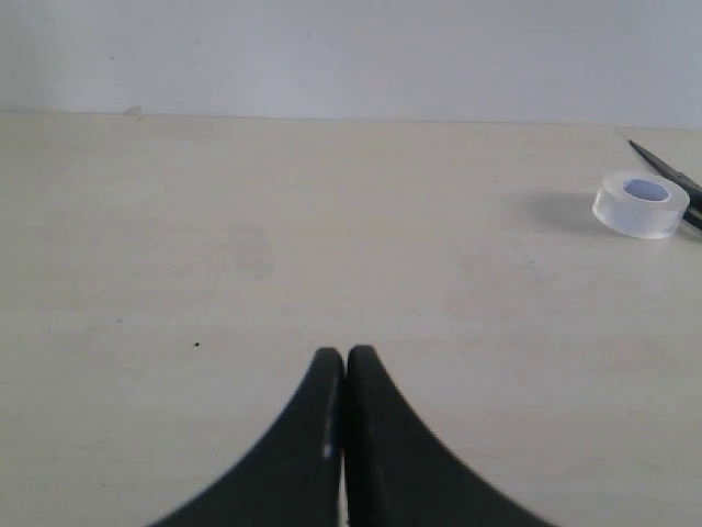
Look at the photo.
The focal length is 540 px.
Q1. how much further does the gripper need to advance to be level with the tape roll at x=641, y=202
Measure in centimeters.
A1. 35.0 centimeters forward.

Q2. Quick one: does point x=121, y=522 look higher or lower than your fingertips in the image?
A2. Point x=121, y=522 is lower in the image.

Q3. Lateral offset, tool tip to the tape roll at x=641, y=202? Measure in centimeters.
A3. About 25.7 centimeters to the right.

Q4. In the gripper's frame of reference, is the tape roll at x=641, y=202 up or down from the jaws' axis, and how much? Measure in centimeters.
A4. It's 6.0 centimeters down in the gripper's frame.

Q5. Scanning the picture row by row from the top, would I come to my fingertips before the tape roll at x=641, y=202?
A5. No.

